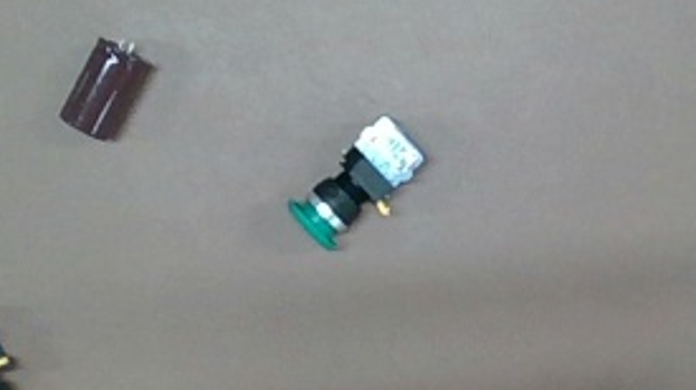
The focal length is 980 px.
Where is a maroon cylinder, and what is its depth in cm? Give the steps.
Location: (115, 72)
Opposite edges: (82, 133), (131, 44)
Apparent span = √((131 - 82)² + (133 - 44)²) = 102 px
Physical span ≈ 5.6 cm
Distance = focal length × physical span / apparent span = 980 × 5.6 / 102 = 53.8 cm
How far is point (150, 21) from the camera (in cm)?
56.0
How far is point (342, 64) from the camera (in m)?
0.56
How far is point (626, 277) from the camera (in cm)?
57.7
